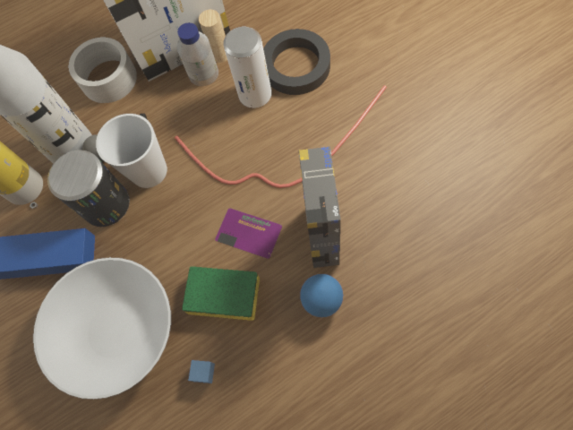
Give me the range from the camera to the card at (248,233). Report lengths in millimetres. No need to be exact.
773
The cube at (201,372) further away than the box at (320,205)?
Yes.
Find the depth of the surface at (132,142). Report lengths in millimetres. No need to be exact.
796
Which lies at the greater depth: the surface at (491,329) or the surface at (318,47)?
surface at (318,47)
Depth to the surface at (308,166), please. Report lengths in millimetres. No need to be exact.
605
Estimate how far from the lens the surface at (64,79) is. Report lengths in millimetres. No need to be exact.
902
